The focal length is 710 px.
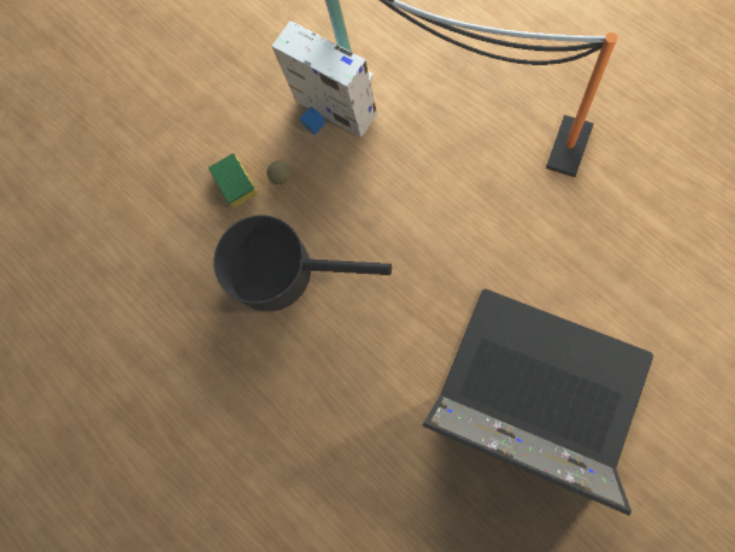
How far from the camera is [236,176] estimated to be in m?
1.44

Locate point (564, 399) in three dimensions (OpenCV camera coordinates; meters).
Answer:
(0.352, 0.221, 1.284)

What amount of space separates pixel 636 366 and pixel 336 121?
74.9 centimetres

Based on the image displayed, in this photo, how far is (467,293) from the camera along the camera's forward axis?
136.3 centimetres

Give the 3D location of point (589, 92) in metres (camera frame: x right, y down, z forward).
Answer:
(0.370, -0.305, 1.179)

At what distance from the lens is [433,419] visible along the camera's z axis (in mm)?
1145

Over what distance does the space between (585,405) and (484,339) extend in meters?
0.21

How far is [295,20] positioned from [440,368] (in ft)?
2.68

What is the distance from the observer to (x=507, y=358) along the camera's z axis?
4.310 feet

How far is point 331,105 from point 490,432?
26.99 inches

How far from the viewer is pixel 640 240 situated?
1.35 m

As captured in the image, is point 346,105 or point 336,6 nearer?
point 336,6

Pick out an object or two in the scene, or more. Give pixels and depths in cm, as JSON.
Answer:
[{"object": "laptop", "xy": [544, 396], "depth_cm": 128.9}, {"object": "pot", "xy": [273, 264], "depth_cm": 141.6}, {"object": "box", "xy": [327, 78], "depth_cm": 127.9}, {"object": "sponge", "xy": [233, 180], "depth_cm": 143.6}]

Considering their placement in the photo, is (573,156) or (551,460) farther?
(573,156)

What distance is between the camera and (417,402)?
132.5cm

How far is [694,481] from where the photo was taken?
1.24 metres

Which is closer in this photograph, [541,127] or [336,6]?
[336,6]

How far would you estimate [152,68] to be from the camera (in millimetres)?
1561
